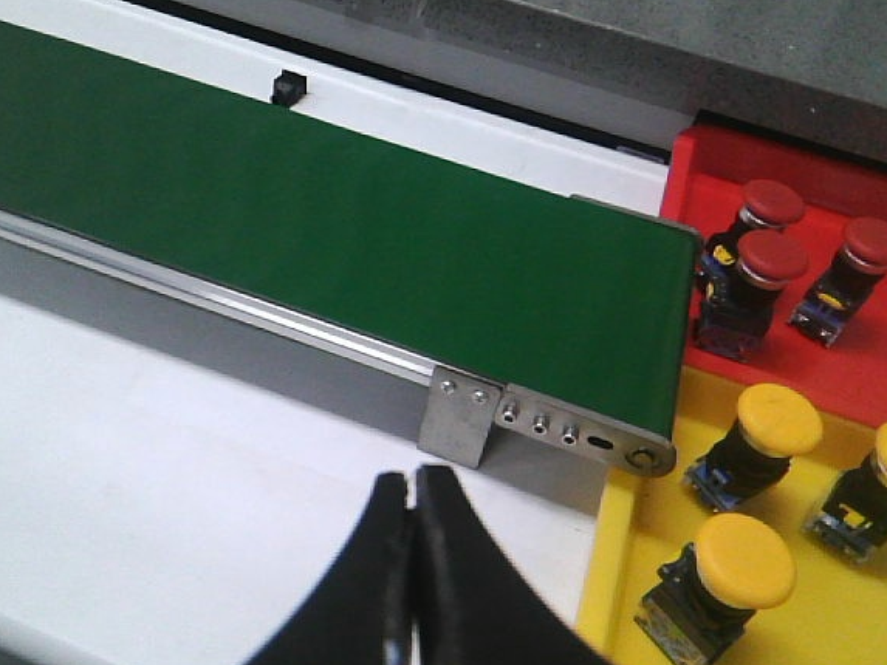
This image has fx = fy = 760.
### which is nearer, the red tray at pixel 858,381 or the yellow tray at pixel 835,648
The closer one is the yellow tray.

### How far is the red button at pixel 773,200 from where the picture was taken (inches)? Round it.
18 inches from the camera.

